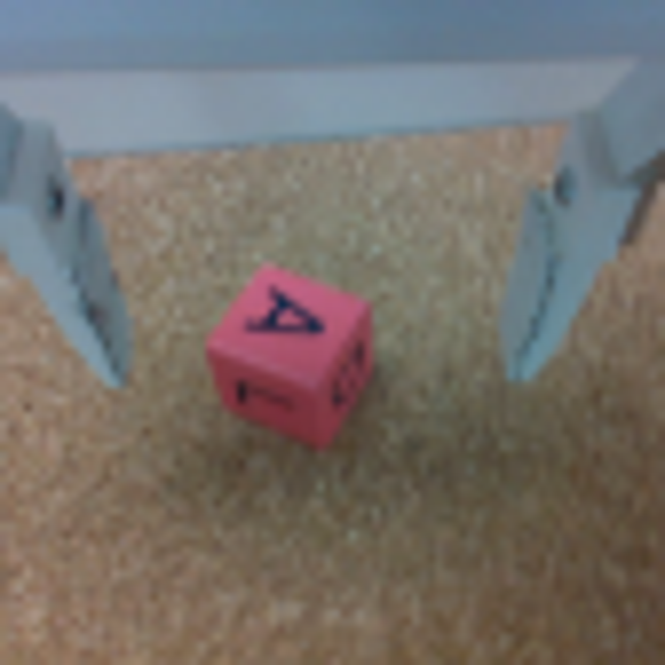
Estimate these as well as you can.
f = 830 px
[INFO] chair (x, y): Not in the image
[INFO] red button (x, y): Not in view
